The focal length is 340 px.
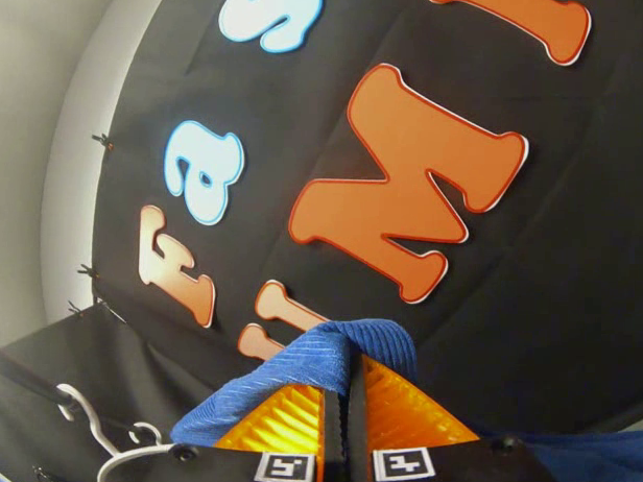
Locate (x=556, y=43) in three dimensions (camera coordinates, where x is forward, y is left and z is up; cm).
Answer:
(33.8, -37.3, 34.6)

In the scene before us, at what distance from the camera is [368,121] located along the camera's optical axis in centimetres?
52.3

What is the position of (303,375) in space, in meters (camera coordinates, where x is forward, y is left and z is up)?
(0.124, 0.008, -0.061)

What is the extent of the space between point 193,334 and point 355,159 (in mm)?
728

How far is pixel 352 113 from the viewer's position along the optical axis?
0.53m

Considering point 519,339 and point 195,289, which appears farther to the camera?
point 195,289

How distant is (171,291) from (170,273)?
0.210 feet

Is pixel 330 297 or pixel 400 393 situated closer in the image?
pixel 400 393

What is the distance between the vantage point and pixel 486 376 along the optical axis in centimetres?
60.5

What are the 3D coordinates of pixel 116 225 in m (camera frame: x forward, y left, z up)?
(0.959, 0.680, 0.042)

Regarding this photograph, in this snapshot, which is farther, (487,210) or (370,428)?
(487,210)

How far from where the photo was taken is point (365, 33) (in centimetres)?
47.4

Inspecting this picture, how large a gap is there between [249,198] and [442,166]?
0.39 meters

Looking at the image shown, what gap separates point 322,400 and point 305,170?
54.1cm

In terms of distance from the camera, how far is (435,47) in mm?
434

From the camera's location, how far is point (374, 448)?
0.259 feet

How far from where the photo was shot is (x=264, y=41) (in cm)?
56.3

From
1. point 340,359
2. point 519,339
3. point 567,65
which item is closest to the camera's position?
point 340,359

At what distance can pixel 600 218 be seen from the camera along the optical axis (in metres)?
0.42

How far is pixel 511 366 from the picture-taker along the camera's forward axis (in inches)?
22.79

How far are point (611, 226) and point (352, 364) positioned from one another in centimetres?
56.2

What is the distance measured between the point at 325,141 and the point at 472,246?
330 millimetres

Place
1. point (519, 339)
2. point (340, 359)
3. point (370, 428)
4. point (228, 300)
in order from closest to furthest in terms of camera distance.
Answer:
point (370, 428), point (340, 359), point (519, 339), point (228, 300)
